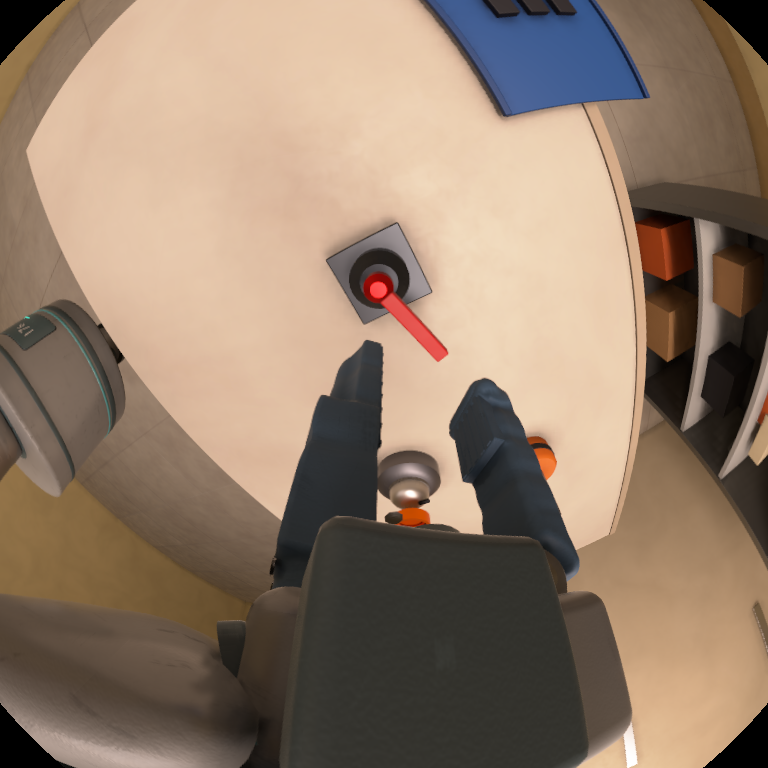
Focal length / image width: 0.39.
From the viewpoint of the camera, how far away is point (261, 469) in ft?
1.80

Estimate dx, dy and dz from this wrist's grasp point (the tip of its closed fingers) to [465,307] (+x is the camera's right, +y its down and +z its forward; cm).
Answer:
(11.1, -9.4, 22.5)

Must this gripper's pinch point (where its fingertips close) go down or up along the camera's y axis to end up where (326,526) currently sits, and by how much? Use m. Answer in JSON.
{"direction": "down", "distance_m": 0.021}

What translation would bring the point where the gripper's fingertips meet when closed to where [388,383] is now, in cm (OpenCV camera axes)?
(1.1, 0.5, 28.9)

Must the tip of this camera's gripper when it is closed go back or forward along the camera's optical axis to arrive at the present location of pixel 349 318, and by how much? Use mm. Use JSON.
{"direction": "forward", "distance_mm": 236}

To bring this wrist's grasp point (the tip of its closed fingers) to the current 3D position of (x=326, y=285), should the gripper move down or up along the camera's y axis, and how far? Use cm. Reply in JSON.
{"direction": "up", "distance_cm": 11.9}

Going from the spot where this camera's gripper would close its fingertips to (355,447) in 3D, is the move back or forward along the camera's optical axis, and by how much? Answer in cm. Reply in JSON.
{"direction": "back", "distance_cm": 7.2}

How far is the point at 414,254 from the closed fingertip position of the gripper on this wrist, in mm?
224

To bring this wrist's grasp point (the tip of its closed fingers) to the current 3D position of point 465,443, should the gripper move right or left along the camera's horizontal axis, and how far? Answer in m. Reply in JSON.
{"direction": "right", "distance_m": 0.041}

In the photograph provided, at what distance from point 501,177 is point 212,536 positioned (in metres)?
3.10

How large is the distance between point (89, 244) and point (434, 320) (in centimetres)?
59.5

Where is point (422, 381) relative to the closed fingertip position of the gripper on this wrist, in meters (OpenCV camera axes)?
(0.060, 0.002, 0.287)

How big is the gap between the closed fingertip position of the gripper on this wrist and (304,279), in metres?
0.26

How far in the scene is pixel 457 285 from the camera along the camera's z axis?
360mm

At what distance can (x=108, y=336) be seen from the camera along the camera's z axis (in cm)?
51.6

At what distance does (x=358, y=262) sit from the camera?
0.976 ft

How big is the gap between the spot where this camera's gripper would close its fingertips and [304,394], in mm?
324

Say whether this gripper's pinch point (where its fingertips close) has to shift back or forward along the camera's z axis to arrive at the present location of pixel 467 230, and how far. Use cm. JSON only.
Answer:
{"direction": "forward", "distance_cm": 17.1}

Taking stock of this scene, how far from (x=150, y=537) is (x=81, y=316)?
3.67m

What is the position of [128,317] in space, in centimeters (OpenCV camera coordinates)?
(-43.3, -11.3, 37.2)
